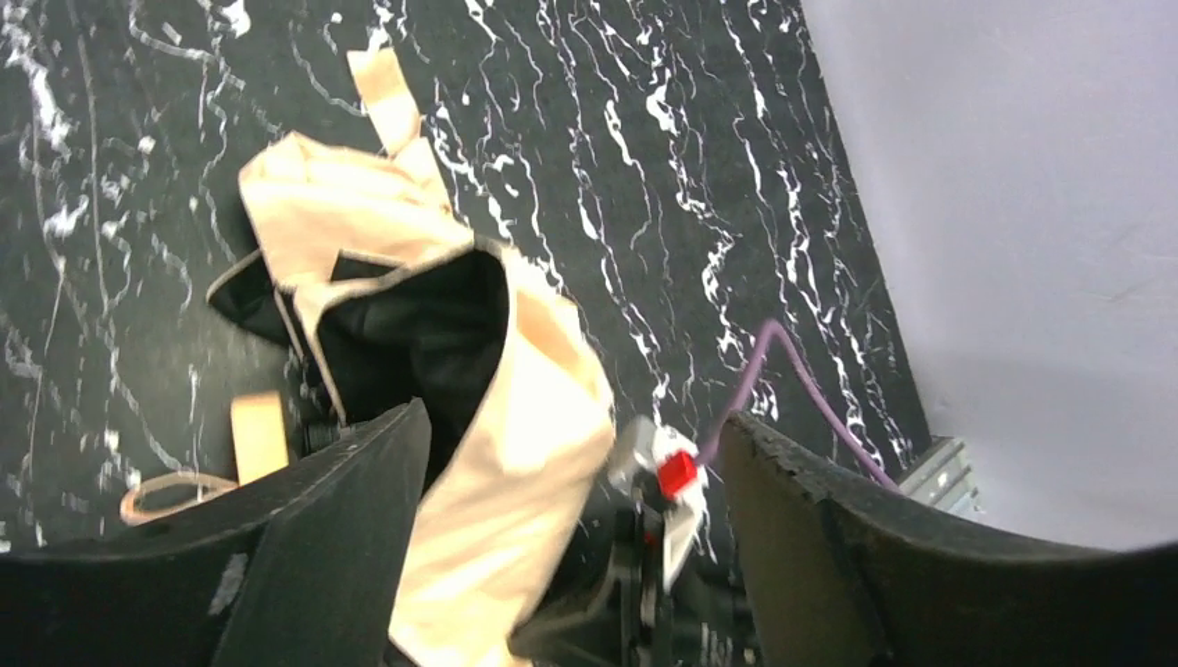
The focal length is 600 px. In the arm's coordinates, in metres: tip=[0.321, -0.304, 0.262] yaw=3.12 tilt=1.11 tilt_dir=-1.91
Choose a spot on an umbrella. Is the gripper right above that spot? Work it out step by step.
Umbrella: at (534, 405)
Spot straight below the gripper: (475, 414)
Offset right in the image ≈ 0.027 m
Offset up in the image ≈ 0.004 m
Image right, in the arm's axes = (cos(yaw), sin(yaw)) = (cos(3.12), sin(3.12)) = (-1.000, 0.022)
Image up, in the arm's axes = (-sin(yaw), cos(yaw)) = (-0.022, -1.000)
Move = offset right · image right + offset up · image up = 0.027 · (-1.000, 0.022) + 0.004 · (-0.022, -1.000) = (-0.027, -0.003) m
Goal = tip + move = (0.321, -0.304) + (-0.027, -0.003) = (0.294, -0.307) m
Distance to move = √((-0.027)² + (-0.003)²) = 0.027 m
Lined up (within 0.02 m)? 0.027 ≥ 0.02, so no
